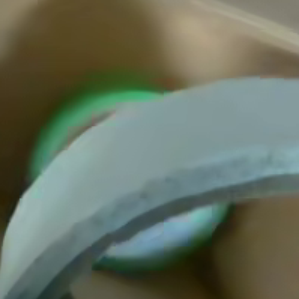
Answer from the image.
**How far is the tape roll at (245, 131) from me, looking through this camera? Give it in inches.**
2.8 in

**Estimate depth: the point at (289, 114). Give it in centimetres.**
7.6 cm

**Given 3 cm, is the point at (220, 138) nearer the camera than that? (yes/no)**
no

